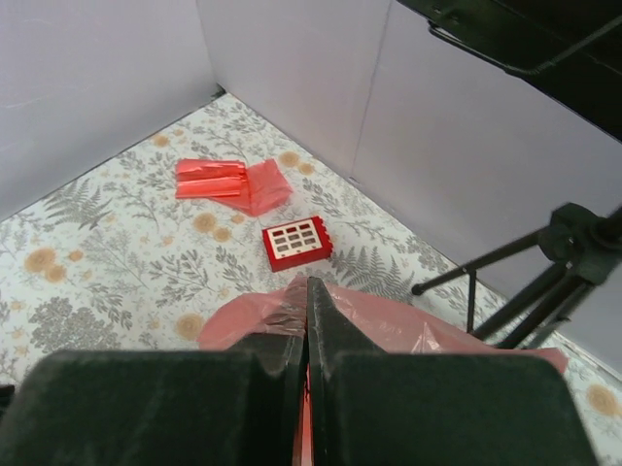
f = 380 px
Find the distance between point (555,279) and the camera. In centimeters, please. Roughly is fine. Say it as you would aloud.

thirty-two centimetres

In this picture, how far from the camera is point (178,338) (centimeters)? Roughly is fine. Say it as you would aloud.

fifty-five centimetres

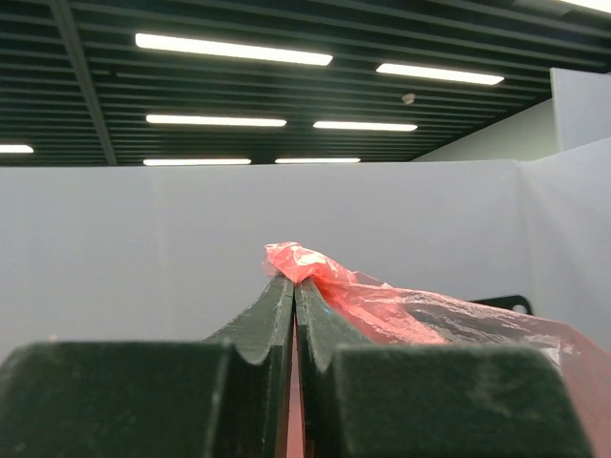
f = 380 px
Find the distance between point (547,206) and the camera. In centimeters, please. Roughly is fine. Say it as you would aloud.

eighty-three centimetres

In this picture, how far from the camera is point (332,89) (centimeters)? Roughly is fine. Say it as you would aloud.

two hundred seventy-two centimetres

